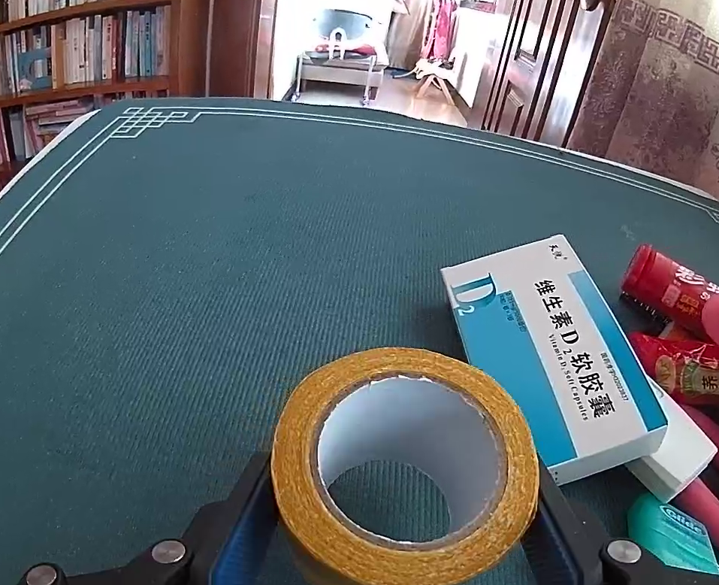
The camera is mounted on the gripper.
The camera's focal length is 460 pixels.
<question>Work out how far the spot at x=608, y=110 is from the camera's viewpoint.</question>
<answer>53.8 cm</answer>
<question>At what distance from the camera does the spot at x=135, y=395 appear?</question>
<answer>17.0 cm</answer>
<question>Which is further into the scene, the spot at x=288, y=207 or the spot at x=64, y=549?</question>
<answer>the spot at x=288, y=207</answer>
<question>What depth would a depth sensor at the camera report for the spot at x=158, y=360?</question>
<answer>18.5 cm</answer>
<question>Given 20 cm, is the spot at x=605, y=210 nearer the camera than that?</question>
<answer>no</answer>
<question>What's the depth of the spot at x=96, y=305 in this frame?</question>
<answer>20.3 cm</answer>
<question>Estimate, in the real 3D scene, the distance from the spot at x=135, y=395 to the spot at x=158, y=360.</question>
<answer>2.0 cm</answer>
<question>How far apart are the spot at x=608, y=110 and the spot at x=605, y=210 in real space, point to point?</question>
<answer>29.2 cm</answer>
